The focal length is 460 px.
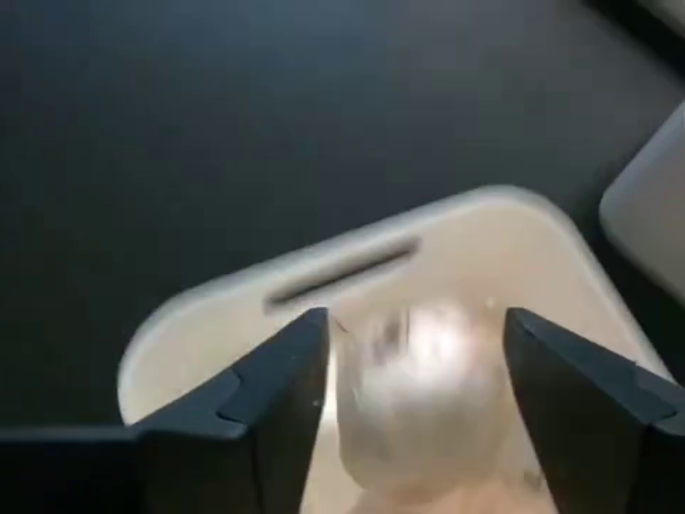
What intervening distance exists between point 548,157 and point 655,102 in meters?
0.099

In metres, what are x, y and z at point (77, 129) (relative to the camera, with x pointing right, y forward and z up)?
(-0.133, 0.245, 0.064)

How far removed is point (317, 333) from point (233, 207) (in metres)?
0.155

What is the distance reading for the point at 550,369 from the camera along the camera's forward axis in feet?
0.264

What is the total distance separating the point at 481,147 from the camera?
0.259 m

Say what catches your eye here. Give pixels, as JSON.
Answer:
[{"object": "whitish garlic bulb", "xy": [421, 374]}]

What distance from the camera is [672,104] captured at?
28.4cm

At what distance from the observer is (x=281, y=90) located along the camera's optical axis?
26.4 cm

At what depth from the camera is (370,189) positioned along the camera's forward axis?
9.56 inches

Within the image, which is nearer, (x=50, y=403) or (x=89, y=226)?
(x=50, y=403)

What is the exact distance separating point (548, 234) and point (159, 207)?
178mm

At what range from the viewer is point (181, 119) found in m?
0.252

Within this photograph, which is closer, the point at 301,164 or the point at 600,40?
the point at 301,164

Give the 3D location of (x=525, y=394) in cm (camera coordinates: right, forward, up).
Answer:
(3.8, 9.2, -2.8)

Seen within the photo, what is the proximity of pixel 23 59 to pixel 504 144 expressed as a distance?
26.5cm

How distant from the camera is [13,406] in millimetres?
194

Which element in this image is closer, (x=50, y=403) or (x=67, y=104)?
(x=50, y=403)

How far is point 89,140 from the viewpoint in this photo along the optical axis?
24.3 cm
